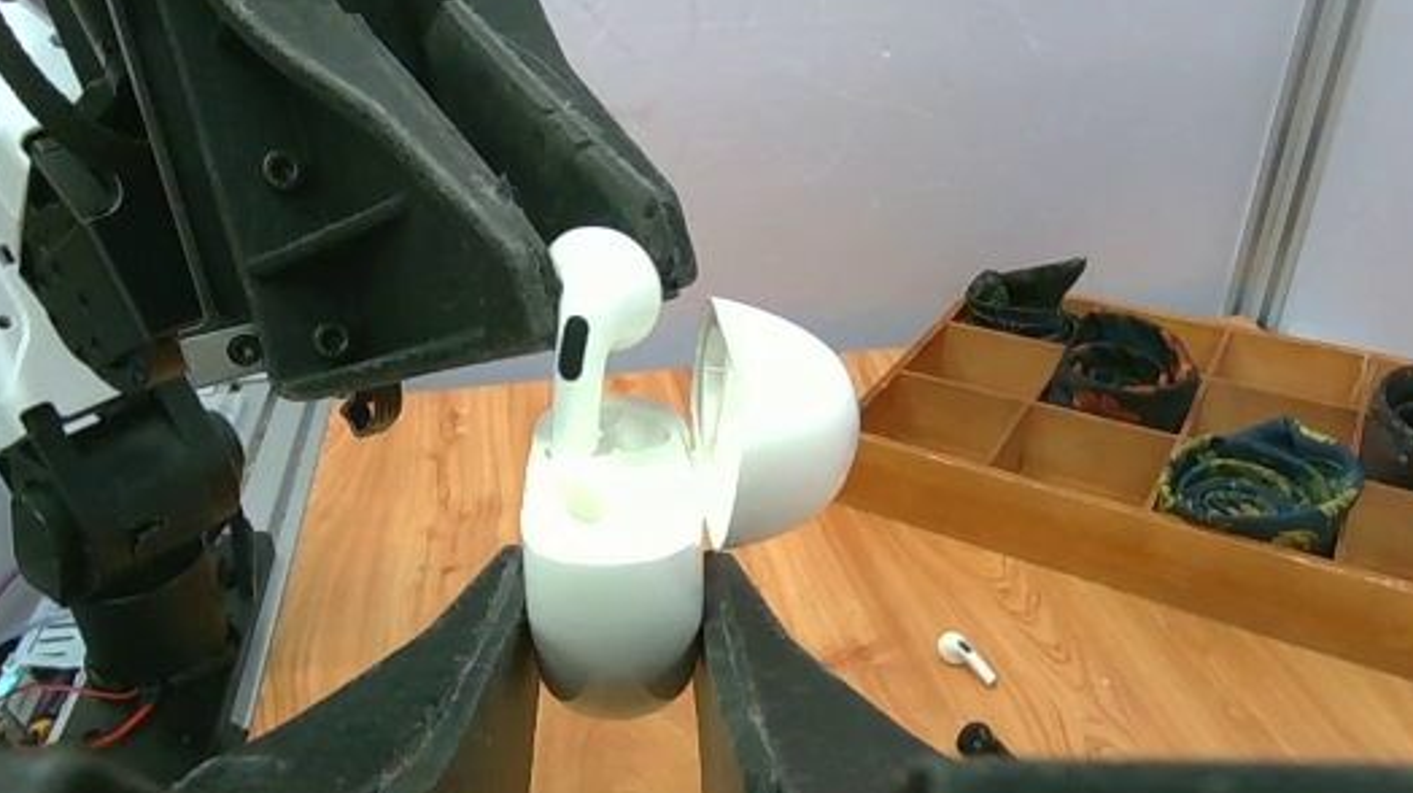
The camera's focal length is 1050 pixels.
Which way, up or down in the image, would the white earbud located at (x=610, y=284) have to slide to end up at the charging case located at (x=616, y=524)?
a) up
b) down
b
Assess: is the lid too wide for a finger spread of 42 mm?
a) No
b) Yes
a
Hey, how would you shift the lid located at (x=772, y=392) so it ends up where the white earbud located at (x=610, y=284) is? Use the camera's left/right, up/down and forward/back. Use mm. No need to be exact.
Left 18 mm, up 13 mm, forward 11 mm.
